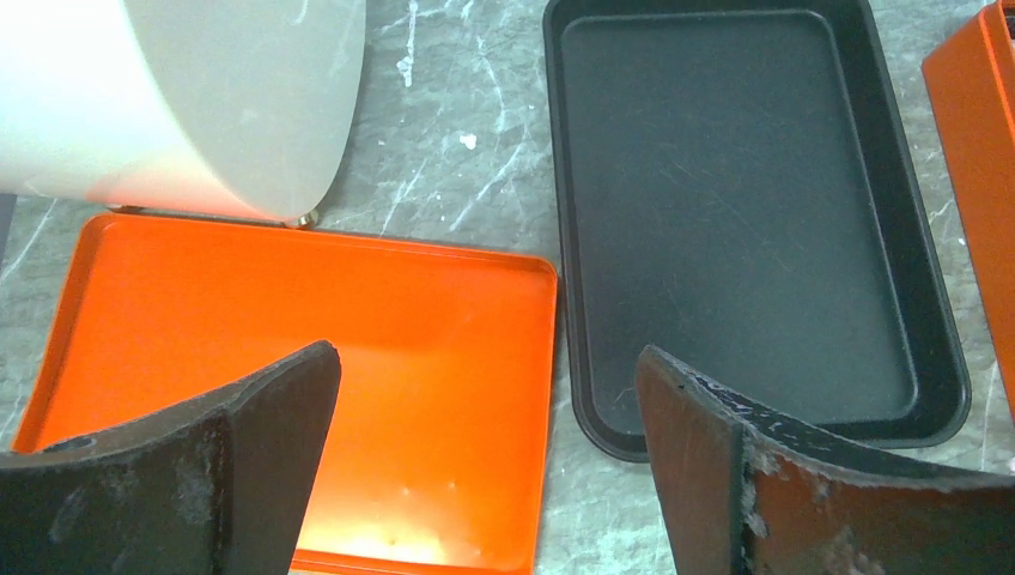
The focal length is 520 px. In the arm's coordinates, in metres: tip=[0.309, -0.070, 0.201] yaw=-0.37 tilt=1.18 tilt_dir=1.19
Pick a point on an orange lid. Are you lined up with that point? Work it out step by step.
Orange lid: pixel (311, 294)
Spot straight below the gripper: (489, 404)
Gap right in the image ≈ -0.121 m
Gap up in the image ≈ 0.070 m
Image right, in the arm's axes = (cos(yaw), sin(yaw)) = (cos(-0.37), sin(-0.37)) = (0.932, -0.362)
Image up, in the arm's axes = (-sin(yaw), cos(yaw)) = (0.362, 0.932)
Move = gap right × image right + gap up × image up = -0.121 × (0.932, -0.362) + 0.070 × (0.362, 0.932) = (-0.087, 0.109) m
New position = tip + move = (0.309, -0.070) + (-0.087, 0.109) = (0.222, 0.039) m
Length of the move = √((-0.087)² + 0.109²) = 0.139 m
Lined up (within 0.02 m)? 0.139 ≥ 0.02, so no
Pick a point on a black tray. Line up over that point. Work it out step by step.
Black tray: pixel (743, 216)
Spot straight below the gripper: (489, 404)
Gap right in the image ≈ 0.176 m
Gap up in the image ≈ 0.130 m
Image right, in the arm's axes = (cos(yaw), sin(yaw)) = (cos(-0.37), sin(-0.37)) = (0.932, -0.362)
Image up, in the arm's axes = (-sin(yaw), cos(yaw)) = (0.362, 0.932)
Move = gap right × image right + gap up × image up = 0.176 × (0.932, -0.362) + 0.130 × (0.362, 0.932) = (0.211, 0.057) m
New position = tip + move = (0.309, -0.070) + (0.211, 0.057) = (0.520, -0.013) m
Length of the move = √(0.211² + 0.057²) = 0.219 m
Already lined up (within 0.02 m)? 0.219 ≥ 0.02, so no
